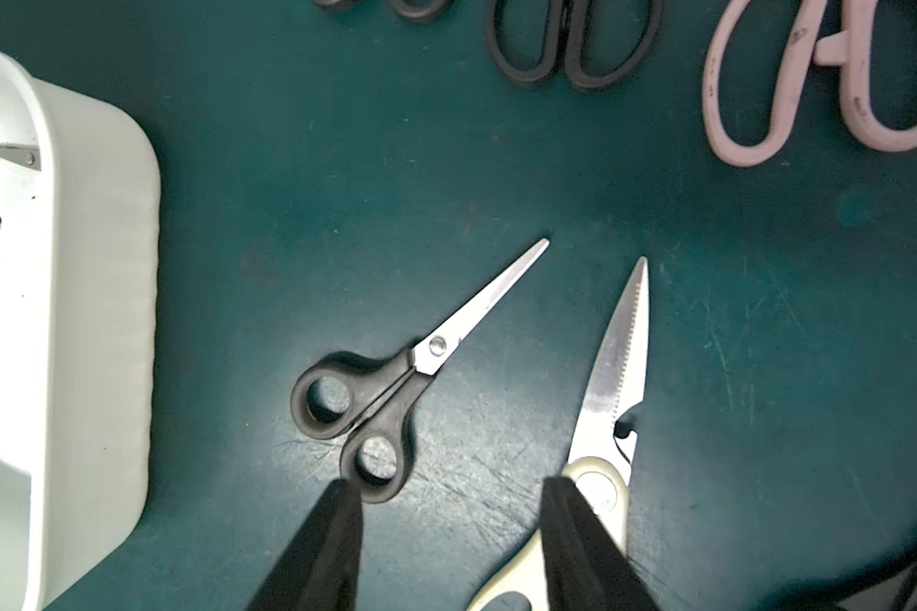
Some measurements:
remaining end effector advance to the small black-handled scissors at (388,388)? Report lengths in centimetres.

10.5

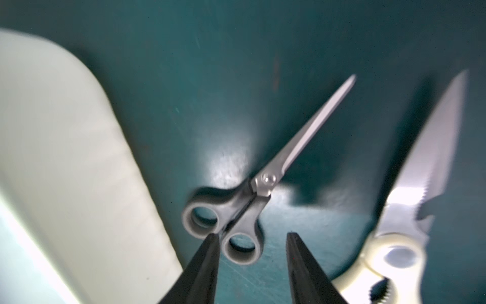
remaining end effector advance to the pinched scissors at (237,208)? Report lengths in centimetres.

2.8

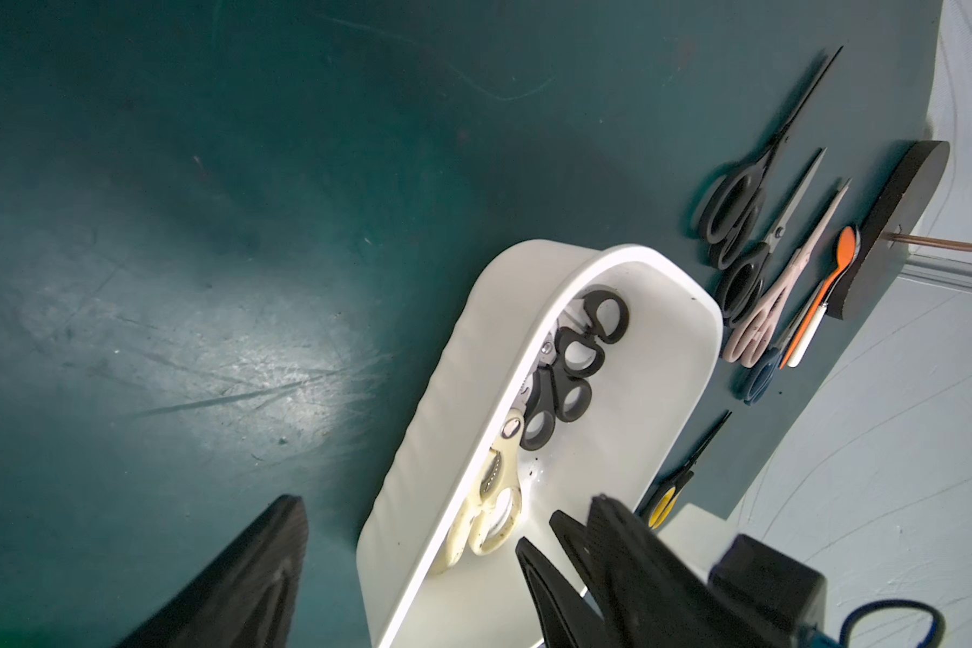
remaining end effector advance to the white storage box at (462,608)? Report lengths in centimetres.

7.4

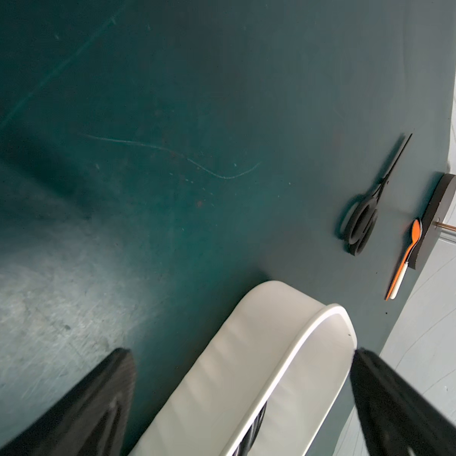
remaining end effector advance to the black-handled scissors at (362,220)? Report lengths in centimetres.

22.2

